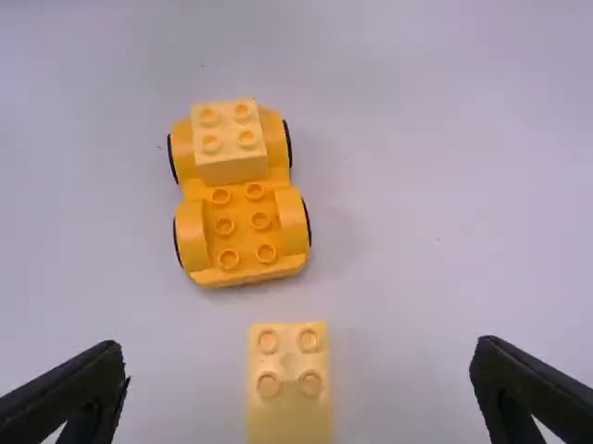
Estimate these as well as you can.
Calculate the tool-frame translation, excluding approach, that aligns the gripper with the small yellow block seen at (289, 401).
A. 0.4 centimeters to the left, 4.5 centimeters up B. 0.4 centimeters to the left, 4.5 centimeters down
B
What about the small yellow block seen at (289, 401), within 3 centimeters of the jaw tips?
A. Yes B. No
B
